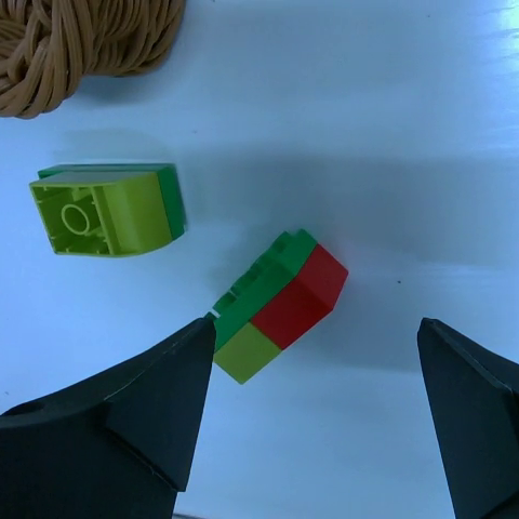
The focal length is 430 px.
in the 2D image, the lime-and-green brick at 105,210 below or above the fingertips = Above.
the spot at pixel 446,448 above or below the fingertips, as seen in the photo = Below.
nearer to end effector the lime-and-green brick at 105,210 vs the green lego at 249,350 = The green lego.
